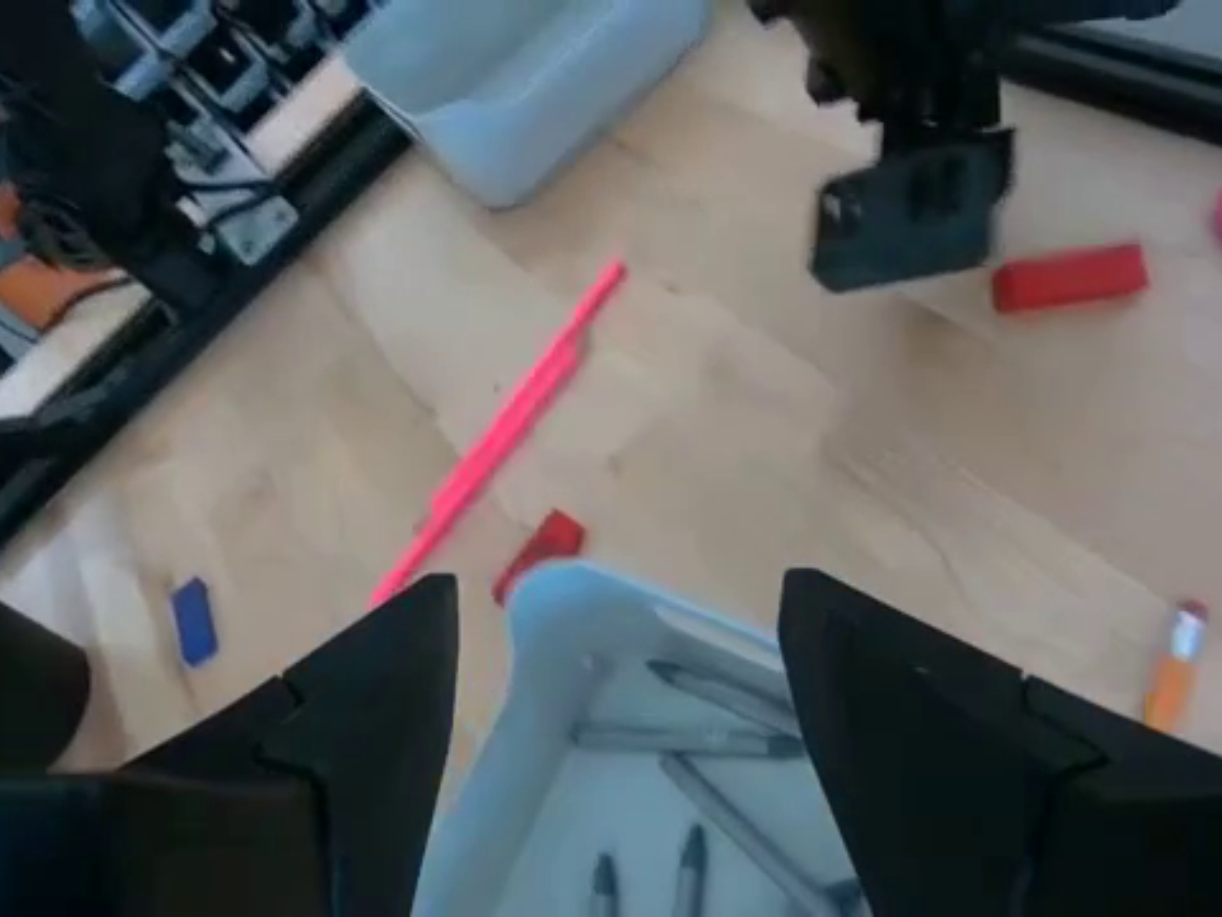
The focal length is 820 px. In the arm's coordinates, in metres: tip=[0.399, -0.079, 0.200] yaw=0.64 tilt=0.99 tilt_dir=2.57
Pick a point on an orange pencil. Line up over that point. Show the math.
Orange pencil: at (1172, 668)
Spot straight below the gripper: (873, 807)
Offset right in the image ≈ 0.092 m
Offset up in the image ≈ 0.032 m
Image right, in the arm's axes = (cos(yaw), sin(yaw)) = (cos(0.64), sin(0.64)) = (0.802, 0.597)
Image up, in the arm's axes = (-sin(yaw), cos(yaw)) = (-0.597, 0.802)
Move = offset right × image right + offset up × image up = 0.092 × (0.802, 0.597) + 0.032 × (-0.597, 0.802) = (0.055, 0.081) m
New position = tip + move = (0.399, -0.079) + (0.055, 0.081) = (0.454, 0.002) m
Length of the move = √(0.055² + 0.081²) = 0.098 m
Lined up to begin with (within 0.02 m)? 0.098 ≥ 0.02, so no
